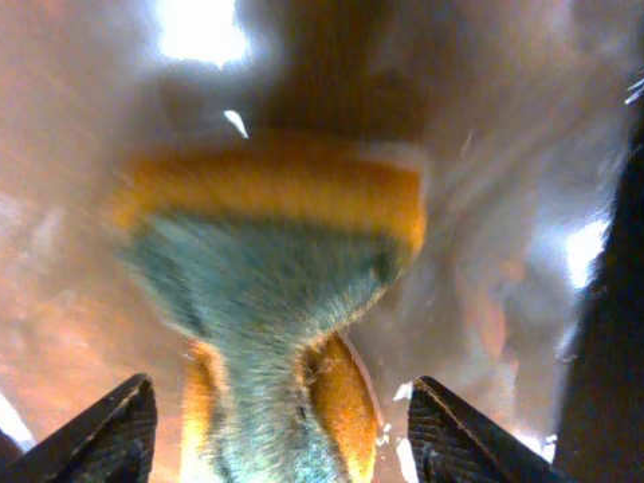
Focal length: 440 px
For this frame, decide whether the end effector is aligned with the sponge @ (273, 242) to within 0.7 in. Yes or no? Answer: No
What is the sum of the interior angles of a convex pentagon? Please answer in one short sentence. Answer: The interior angles of a convex pentagon sum to 540 degrees.
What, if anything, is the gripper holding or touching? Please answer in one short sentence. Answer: The gripper does not appear to be holding or touching anything.
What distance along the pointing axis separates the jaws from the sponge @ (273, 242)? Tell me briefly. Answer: 0.2 in in the pointing direction.
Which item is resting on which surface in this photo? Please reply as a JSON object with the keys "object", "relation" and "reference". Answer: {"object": "orange and grey-green sponge-like item", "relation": "on", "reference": "shiny brownish surface"}
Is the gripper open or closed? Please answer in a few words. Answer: It is open.
